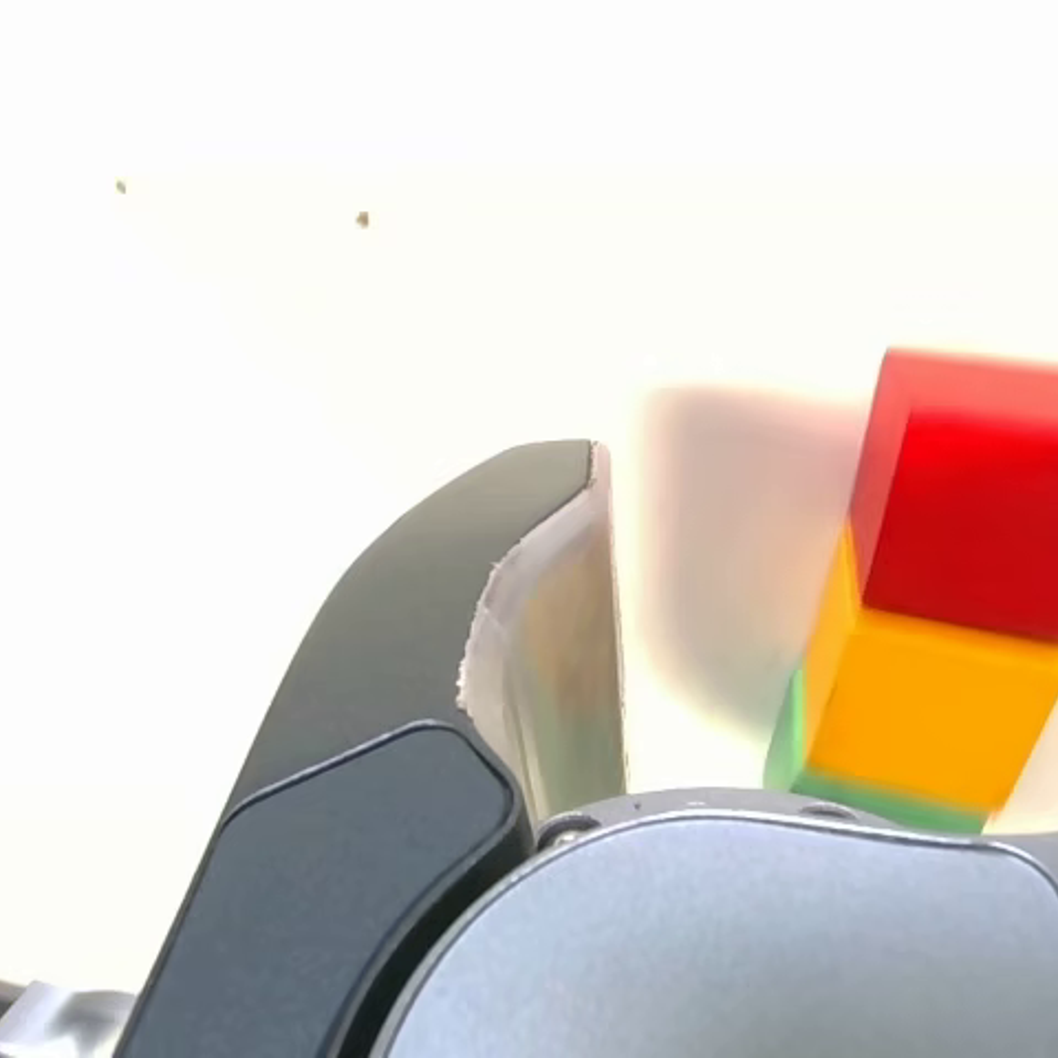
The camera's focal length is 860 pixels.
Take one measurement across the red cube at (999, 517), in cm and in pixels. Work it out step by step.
Real size ≈ 5.1 cm
Opposite edges: (978, 626), (1030, 367)
Apparent size = √((1030 − 978)² + (626 − 367)²) = 264 px
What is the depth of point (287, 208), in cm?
18.6
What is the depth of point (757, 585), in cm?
20.4
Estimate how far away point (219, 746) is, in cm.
26.9
